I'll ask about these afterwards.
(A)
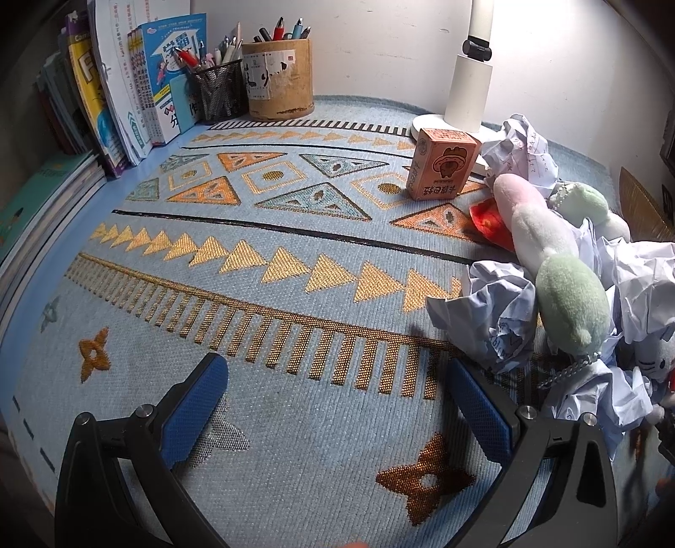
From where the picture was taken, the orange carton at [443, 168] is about 6.4 inches away.
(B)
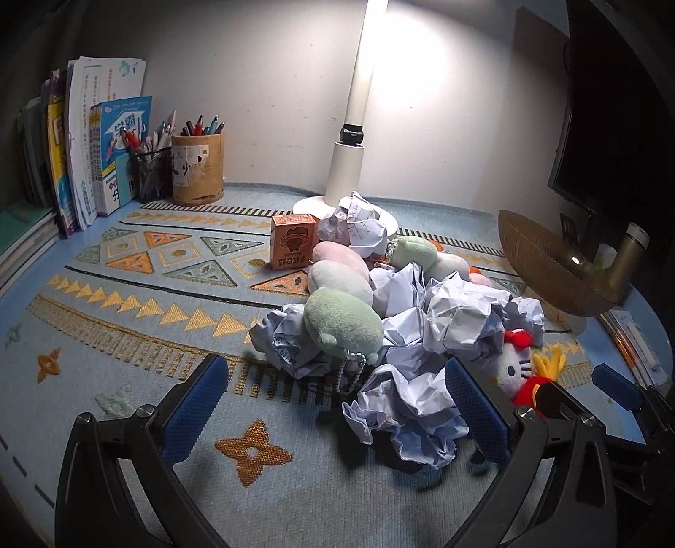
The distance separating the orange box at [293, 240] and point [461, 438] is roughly 8.9 inches.
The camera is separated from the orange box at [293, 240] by 9.9 inches.
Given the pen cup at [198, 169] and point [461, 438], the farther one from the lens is the pen cup at [198, 169].
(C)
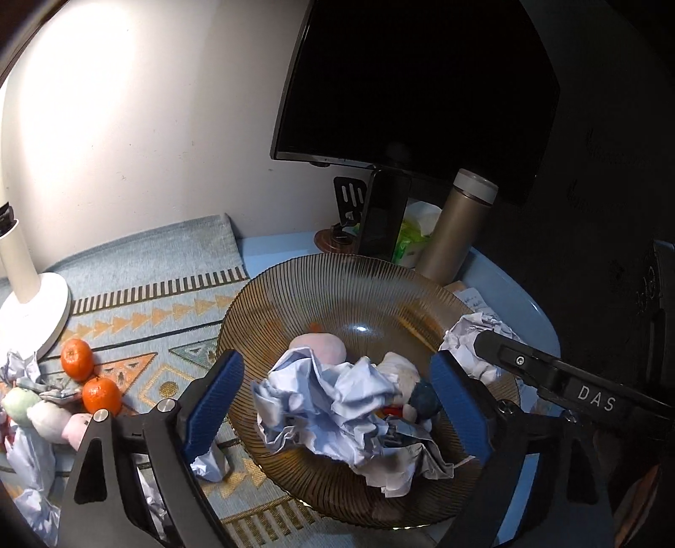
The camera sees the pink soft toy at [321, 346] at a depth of 9.2 inches.
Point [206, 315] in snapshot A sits 5.1 inches from the camera.
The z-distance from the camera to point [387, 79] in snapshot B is 13.2 inches.
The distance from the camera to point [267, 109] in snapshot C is 11.6 inches.
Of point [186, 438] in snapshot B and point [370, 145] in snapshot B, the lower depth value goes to point [186, 438] in snapshot B.
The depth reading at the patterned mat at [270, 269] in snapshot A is 5.8 inches.
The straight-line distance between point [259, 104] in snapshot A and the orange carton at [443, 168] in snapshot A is 10.6 inches.
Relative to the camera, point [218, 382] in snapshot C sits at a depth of 3.2 inches.
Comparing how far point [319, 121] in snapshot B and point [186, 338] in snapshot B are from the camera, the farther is point [319, 121] in snapshot B.
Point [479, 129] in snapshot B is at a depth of 14.5 inches.
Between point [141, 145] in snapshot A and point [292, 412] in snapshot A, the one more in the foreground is point [292, 412] in snapshot A.
